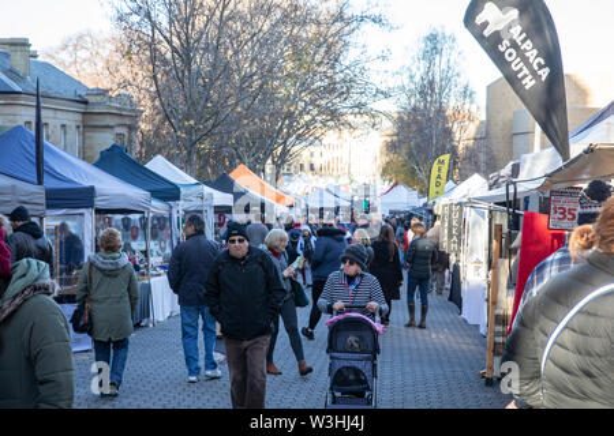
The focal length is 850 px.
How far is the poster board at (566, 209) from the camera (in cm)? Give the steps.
Endpoints: (566, 188), (566, 231)
Real size ≈ 37.3 cm
Size in pixels = 231 - 188 = 43 px
Depth = focal length * real size / size in pixels = 850 * 37.3 / 43 = 737.3 cm
